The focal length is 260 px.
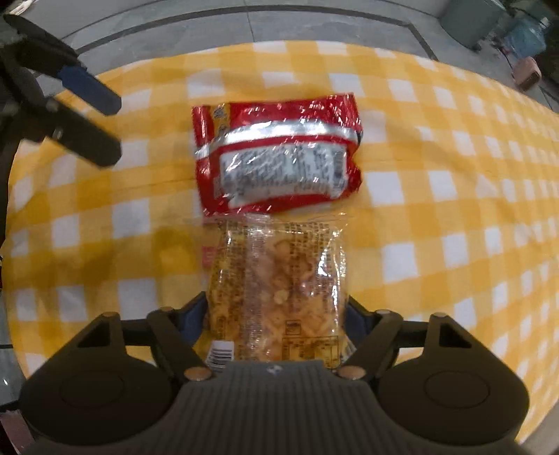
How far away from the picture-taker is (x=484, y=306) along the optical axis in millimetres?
199

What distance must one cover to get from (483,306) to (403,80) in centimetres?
26.4

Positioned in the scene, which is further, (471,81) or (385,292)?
(471,81)

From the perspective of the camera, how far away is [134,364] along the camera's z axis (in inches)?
2.16

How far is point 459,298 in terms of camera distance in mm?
197

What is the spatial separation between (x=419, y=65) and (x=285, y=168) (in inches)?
10.44

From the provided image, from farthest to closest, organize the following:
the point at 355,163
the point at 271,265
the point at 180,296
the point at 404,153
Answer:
the point at 404,153 → the point at 355,163 → the point at 180,296 → the point at 271,265

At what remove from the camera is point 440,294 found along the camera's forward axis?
0.640 ft

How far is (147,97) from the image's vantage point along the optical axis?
0.196m

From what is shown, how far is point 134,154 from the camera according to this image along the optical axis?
0.609ft

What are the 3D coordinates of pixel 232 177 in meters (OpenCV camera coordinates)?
(-0.029, -0.039, 0.172)

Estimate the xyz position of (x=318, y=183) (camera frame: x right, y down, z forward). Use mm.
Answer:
(29, -36, 174)

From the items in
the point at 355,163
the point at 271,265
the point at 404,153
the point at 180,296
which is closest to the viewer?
the point at 271,265

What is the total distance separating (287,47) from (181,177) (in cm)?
18.0

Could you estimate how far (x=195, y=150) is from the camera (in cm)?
19.1

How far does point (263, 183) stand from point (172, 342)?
125 millimetres

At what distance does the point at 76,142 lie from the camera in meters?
0.096

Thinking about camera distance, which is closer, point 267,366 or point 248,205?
point 267,366

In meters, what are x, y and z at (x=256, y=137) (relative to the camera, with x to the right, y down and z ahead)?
(-0.013, -0.068, 0.174)

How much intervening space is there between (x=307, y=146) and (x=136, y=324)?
0.499 ft

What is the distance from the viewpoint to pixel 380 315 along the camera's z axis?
0.090 metres

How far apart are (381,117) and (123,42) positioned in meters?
1.072

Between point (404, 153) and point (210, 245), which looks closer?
point (210, 245)
